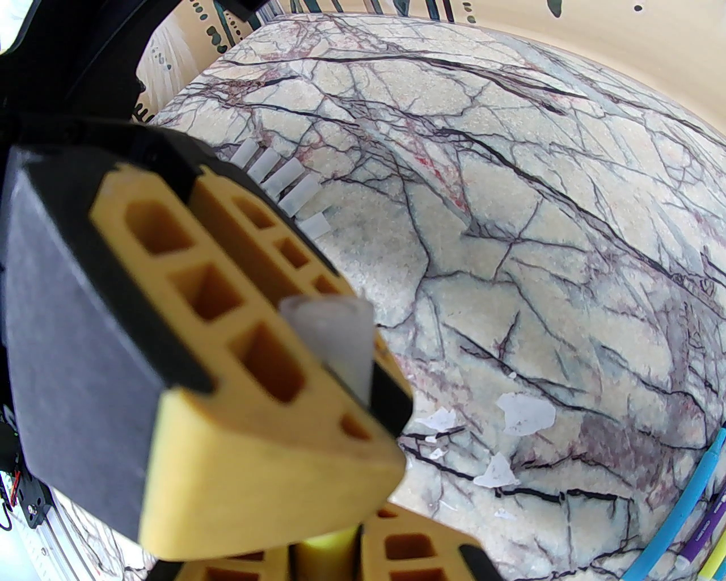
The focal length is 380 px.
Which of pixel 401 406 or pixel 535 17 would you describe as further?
pixel 535 17

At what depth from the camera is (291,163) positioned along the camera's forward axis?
0.313 metres

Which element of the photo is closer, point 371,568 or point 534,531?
point 371,568

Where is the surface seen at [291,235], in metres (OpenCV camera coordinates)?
(-0.008, -0.013, 0.083)

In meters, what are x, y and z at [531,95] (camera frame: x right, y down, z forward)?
(0.188, -0.183, 0.273)

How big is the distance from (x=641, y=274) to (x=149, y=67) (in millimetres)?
697

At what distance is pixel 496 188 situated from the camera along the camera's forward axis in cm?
24.6

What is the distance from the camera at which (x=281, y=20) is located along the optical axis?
0.516 metres

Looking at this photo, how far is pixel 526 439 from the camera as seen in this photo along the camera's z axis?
175 mm

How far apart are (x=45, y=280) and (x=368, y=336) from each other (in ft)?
0.154

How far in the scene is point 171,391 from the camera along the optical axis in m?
0.031

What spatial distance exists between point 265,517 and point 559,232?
0.814ft

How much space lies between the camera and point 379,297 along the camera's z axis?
0.242 meters

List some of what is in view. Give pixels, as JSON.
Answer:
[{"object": "yellow pen", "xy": [714, 561]}]

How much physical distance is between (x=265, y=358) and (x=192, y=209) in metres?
0.037

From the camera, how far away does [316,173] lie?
1.013ft

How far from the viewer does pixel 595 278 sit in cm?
19.5

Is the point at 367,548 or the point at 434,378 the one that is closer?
the point at 367,548
